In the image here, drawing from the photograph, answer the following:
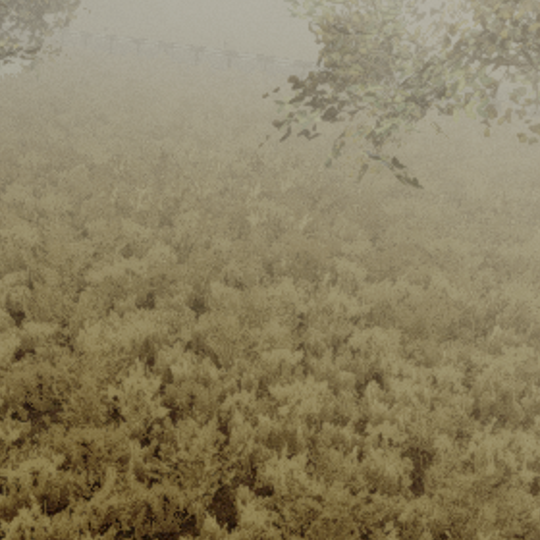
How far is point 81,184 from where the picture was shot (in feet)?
35.8

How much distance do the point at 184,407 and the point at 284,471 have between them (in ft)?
4.21

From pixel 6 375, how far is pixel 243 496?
267 centimetres

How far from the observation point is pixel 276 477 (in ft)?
16.6

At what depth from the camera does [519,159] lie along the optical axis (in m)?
15.8

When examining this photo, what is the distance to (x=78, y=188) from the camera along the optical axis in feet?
35.7

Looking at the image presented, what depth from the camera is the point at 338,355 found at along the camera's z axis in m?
7.72

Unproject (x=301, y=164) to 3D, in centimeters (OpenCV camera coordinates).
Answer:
(60, -229, 1366)

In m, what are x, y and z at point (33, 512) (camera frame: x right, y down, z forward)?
(-1.79, 1.83, 4.44)

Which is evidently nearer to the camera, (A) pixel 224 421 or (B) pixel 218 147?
(A) pixel 224 421

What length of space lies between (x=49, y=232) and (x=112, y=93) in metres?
12.6

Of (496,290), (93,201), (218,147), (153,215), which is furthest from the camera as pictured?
(218,147)

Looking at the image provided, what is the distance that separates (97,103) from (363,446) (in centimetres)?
1578

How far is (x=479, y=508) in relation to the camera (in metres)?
4.91

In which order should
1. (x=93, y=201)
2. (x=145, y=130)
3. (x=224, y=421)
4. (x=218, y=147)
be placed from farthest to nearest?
(x=145, y=130) → (x=218, y=147) → (x=93, y=201) → (x=224, y=421)

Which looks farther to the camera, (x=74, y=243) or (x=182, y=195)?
(x=182, y=195)

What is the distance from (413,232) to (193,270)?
12.9ft

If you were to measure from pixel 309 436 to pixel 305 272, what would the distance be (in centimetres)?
371

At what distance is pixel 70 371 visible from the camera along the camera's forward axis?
20.8 ft

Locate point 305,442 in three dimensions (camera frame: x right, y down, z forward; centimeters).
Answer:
(28, 152, 552)

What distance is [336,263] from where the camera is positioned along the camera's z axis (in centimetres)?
911

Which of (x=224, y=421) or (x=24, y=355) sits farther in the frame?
(x=24, y=355)

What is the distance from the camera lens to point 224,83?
78.5ft
